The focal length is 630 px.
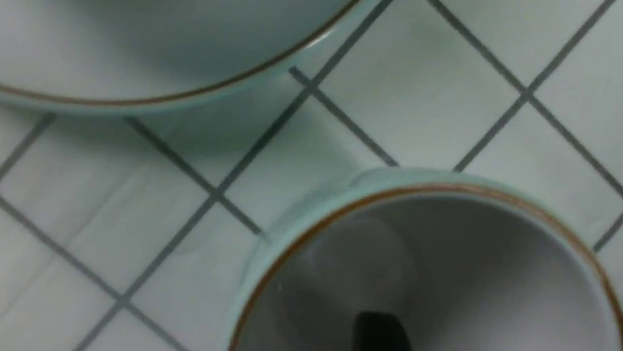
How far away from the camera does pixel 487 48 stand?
0.616ft

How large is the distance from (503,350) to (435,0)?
3.83 inches

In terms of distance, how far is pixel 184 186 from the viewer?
0.177 metres

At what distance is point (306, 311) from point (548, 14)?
11.1 centimetres

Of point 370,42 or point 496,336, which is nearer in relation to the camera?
point 496,336

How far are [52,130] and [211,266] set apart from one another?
0.057 m

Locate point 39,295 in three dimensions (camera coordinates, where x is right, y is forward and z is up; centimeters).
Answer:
(-7.6, 17.4, -3.3)

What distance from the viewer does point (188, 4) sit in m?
0.155

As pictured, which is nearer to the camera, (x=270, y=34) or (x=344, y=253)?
(x=270, y=34)

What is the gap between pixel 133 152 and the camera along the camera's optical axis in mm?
174

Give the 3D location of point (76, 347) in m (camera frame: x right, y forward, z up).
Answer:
(-0.067, 0.177, -0.049)

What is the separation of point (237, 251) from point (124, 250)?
0.104ft

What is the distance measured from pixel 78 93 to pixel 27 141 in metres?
0.028

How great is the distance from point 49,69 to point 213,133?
0.046m

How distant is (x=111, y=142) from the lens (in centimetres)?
17.3

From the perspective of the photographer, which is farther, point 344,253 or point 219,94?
point 344,253

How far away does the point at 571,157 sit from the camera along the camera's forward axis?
194mm

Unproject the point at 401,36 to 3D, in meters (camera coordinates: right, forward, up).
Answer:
(0.025, 0.183, 0.039)

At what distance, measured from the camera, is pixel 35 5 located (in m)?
0.155

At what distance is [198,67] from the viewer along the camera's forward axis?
15.5 centimetres

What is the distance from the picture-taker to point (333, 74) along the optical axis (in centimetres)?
18.1
